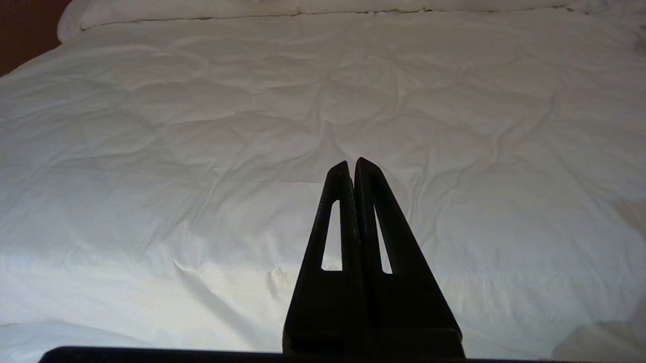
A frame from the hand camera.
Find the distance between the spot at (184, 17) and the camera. about 1.048 m
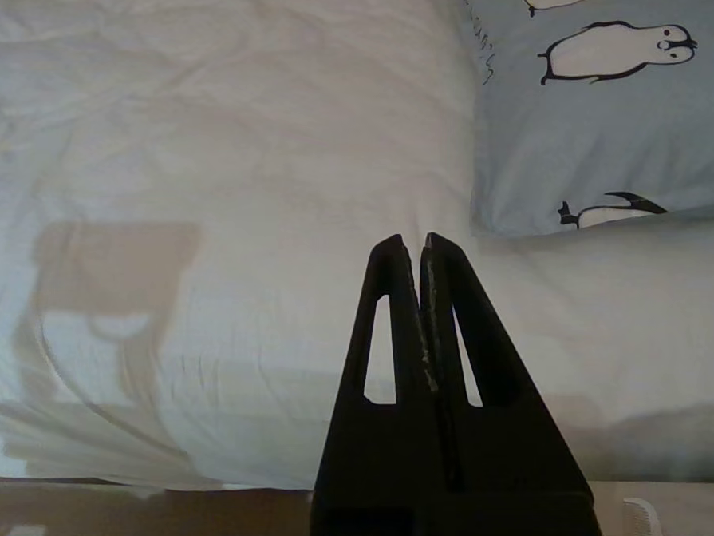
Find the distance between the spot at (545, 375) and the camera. about 0.376 m
